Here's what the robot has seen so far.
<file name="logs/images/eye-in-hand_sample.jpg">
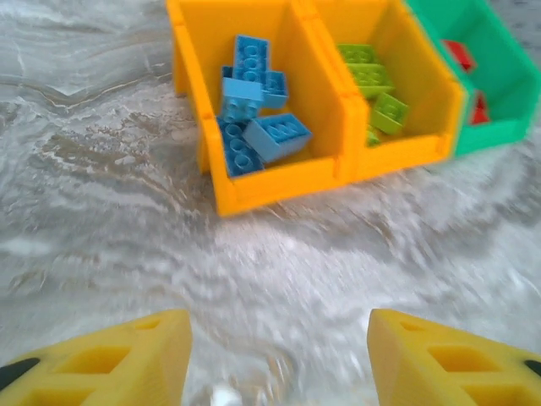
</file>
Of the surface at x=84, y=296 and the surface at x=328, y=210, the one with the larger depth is the surface at x=328, y=210.
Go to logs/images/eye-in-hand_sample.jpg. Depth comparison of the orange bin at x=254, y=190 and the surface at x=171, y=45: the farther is the surface at x=171, y=45.
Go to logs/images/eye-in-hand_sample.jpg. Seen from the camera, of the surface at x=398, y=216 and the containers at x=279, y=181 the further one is the surface at x=398, y=216.
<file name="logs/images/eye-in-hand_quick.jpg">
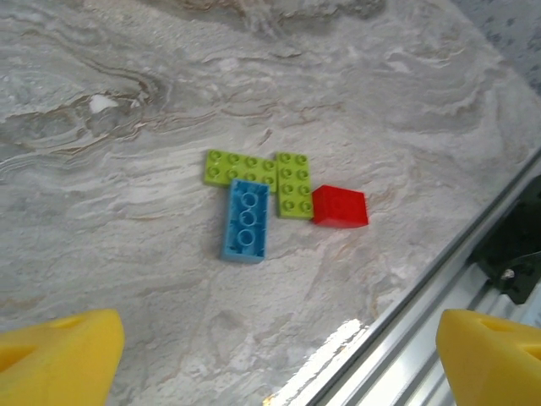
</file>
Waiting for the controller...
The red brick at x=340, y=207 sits 29.4cm from the camera.
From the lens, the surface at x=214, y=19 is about 36.5cm away.
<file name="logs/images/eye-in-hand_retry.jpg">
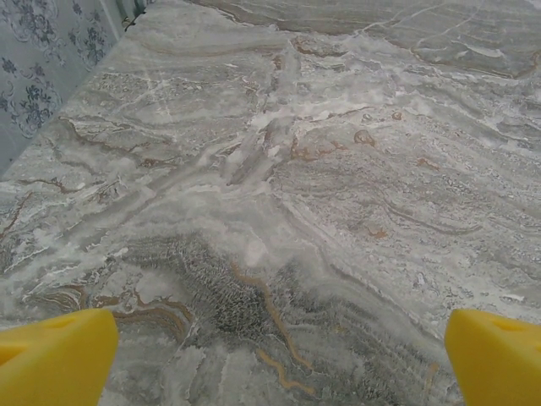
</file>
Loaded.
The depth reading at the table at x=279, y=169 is 21.0cm.
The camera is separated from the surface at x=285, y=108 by 24.6cm.
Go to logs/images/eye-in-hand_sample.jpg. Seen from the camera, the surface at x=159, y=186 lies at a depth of 28.2cm.
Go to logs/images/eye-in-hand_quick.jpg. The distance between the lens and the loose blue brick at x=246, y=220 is 27.1cm.
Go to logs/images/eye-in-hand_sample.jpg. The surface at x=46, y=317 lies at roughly 22.4cm from the camera.
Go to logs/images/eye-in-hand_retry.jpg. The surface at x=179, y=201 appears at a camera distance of 19.8cm.
